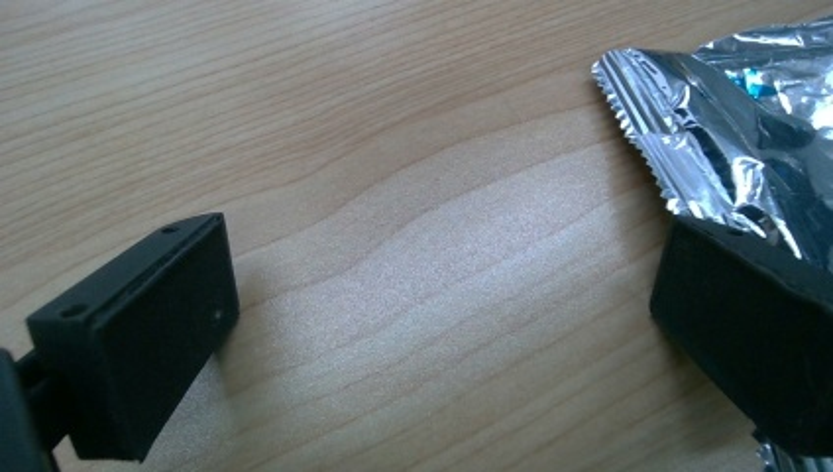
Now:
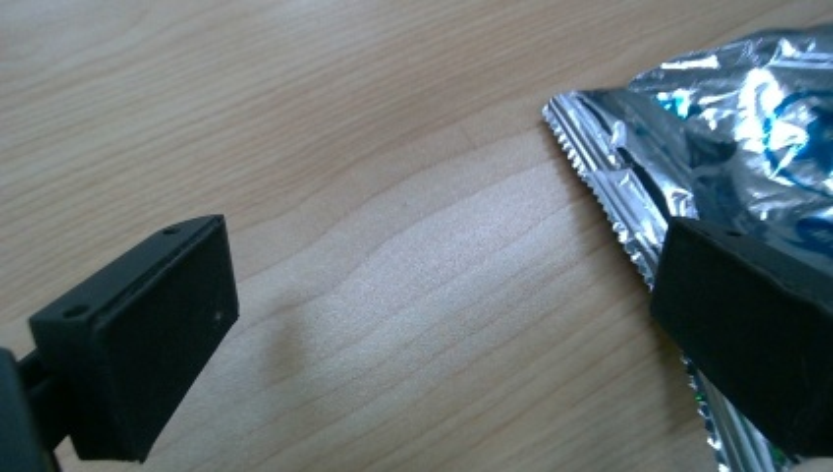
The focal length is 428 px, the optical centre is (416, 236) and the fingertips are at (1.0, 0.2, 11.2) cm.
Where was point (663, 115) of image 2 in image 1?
[732, 89]
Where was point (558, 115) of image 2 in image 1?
[610, 71]
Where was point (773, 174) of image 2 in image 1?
out of view
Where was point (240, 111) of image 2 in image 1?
[257, 66]
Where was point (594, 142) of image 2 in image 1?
[649, 102]
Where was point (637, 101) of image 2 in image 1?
[703, 70]
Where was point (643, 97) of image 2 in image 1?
[710, 68]
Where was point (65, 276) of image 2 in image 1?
[43, 234]
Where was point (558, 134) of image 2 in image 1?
[608, 93]
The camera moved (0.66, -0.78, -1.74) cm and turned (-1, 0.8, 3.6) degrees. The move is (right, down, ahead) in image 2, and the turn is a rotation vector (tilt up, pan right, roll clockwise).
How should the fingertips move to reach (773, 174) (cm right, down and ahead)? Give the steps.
In image 1: out of view, so can't triangulate
Estimated depth ~ 12.4 cm
Right of the camera ~ 10.5 cm
Down from the camera ~ -1.8 cm
Offset = (right, down, depth) - fingertips = (10.5, -1.8, 12.4) - (1.0, 0.2, 11.2) = (9.5, -2.0, 1.2) cm
Between the fingers? no
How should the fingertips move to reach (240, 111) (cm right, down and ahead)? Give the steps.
In image 1: (257, 66)
Lens distortion: small
Without the rotation = (257, 66) rotated by (1, -0.8, -3.6) degrees = (238, 67)
Shift in y = 67 - 111 = -44 px
Pixels from centre = 67 - 236 = -169 px
Depth = (focal length * move down - pixels from centre * move ahead) / shift = (428 * (-0.78) - (-169) * (-1.74)) / (-44) = (-333.84 - 294.06) / (-44) = -627.9 / (-44) = 14.3 cm
Right of the camera = (x - centre x) * depth / focal length = (240 - 416) * 14.3 / 428 = -5.9 cm
Down from the camera = (y - centre y) * depth / focal length = (111 - 236) * 14.3 / 428 = -4.2 cm
Offset = (right, down, depth) - fingertips = (-5.9, -4.2, 14.3) - (1.0, 0.2, 11.2) = (-6.9, -4.4, 3.1) cm
Between the fingers? no
